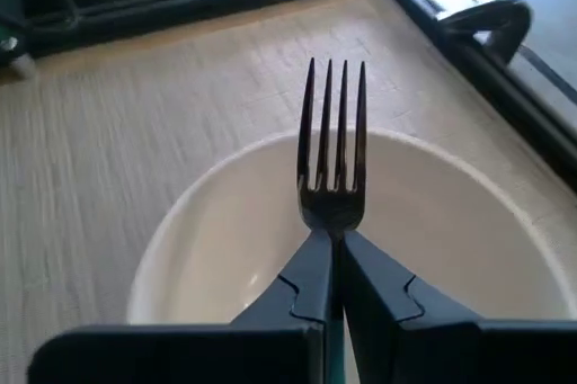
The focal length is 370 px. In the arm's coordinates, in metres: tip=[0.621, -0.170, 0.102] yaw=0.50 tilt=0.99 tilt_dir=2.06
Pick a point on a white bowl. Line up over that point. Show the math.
White bowl: pixel (446, 224)
Going straight down, the gripper lands at: (322, 329)
Error right in the image ≈ 0.054 m
Error up in the image ≈ 0.033 m
Image right, in the arm's axes = (cos(yaw), sin(yaw)) = (cos(0.50), sin(0.50)) = (0.878, 0.479)
Image up, in the arm's axes = (-sin(yaw), cos(yaw)) = (-0.479, 0.878)
Move = error right × image right + error up × image up = 0.054 × (0.878, 0.479) + 0.033 × (-0.479, 0.878) = (0.032, 0.055) m
New position = tip + move = (0.621, -0.170) + (0.032, 0.055) = (0.653, -0.115) m
Length of the move = √(0.032² + 0.055²) = 0.064 m
Lined up already (within 0.02 m)? 0.064 ≥ 0.02, so no
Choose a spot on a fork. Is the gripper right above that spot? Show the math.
Fork: pixel (331, 203)
Going straight down, the gripper lands at: (322, 329)
Error right in the image ≈ -0.001 m
Error up in the image ≈ 0.012 m
Image right, in the arm's axes = (cos(yaw), sin(yaw)) = (cos(0.50), sin(0.50)) = (0.878, 0.479)
Image up, in the arm's axes = (-sin(yaw), cos(yaw)) = (-0.479, 0.878)
Move = error right × image right + error up × image up = -0.001 × (0.878, 0.479) + 0.012 × (-0.479, 0.878) = (-0.007, 0.010) m
New position = tip + move = (0.621, -0.170) + (-0.007, 0.010) = (0.614, -0.160) m
Length of the move = √((-0.007)² + 0.010²) = 0.012 m
Lined up (within 0.02 m)? 0.012 < 0.02, so yes
